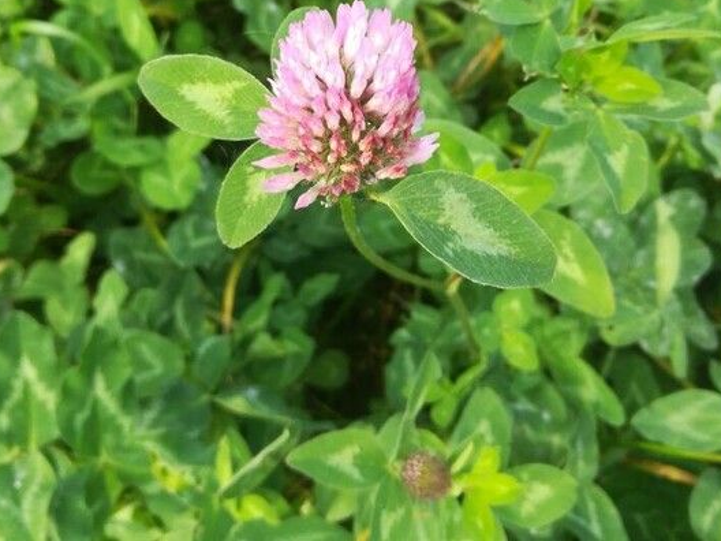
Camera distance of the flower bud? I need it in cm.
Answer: approx. 26.1 cm
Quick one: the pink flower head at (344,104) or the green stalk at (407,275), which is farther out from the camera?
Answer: the green stalk
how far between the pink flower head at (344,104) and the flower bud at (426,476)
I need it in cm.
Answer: approx. 7.5 cm
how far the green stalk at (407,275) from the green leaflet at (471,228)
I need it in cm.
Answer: approx. 4.2 cm
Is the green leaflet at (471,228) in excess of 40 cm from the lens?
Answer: nope
